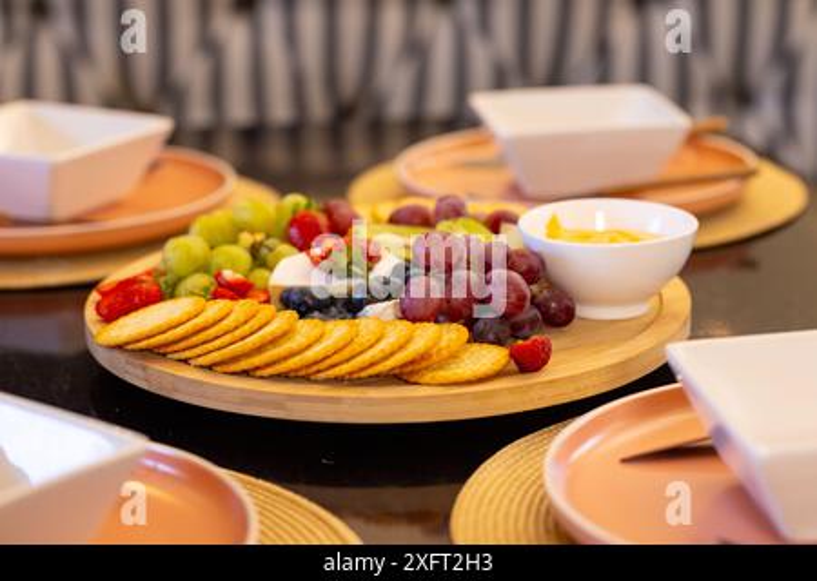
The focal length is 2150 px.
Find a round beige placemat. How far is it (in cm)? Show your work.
Position in the image: (714, 229)
Endpoints: (351, 189), (805, 207)
Apparent span = √((805 − 351)² + (207 − 189)²) = 454 px
Real span ≈ 36.2 cm
Distance = focal length × real span / apparent span = 2150 × 36.2 / 454 = 171.4 cm
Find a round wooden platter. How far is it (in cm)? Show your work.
Position in the image: (407, 402)
Endpoints: (108, 369), (685, 336)
Apparent span = √((685 − 108)² + (369 − 336)²) = 578 px
Real span ≈ 33.8 cm
Distance = focal length × real span / apparent span = 2150 × 33.8 / 578 = 125.7 cm
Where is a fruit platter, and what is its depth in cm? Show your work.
Position in the image: (391, 307)
Endpoints: (86, 324), (690, 302)
Apparent span = √((690 − 86)² + (324 − 302)²) = 604 px
Real span ≈ 36.6 cm
Distance = focal length × real span / apparent span = 2150 × 36.6 / 604 = 130.3 cm
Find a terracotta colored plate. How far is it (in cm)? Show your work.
Position in the image: (500, 184)
Endpoints: (394, 166), (754, 166)
Apparent span = 754 − 394 = 360 px
Real span ≈ 30.4 cm
Distance = focal length × real span / apparent span = 2150 × 30.4 / 360 = 181.6 cm
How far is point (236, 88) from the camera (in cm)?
238.3
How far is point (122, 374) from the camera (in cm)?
130.1
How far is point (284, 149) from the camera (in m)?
1.95
